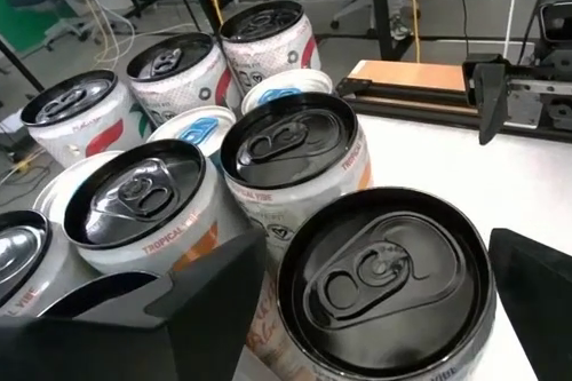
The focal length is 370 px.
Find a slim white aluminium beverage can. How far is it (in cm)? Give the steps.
Location: (267, 37)
Endpoints: (226, 56), (312, 29)
Size in pixels = √((312 - 226)² + (56 - 29)²) = 90 px
True size ≈ 5.5 cm
Depth = focal length × true size / size in pixels = 370 × 5.5 / 90 = 22.6 cm
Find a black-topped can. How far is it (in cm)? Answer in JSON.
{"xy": [143, 224], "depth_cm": 12.8}
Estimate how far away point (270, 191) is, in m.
0.13
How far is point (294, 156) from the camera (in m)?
0.14
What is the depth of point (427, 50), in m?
2.40
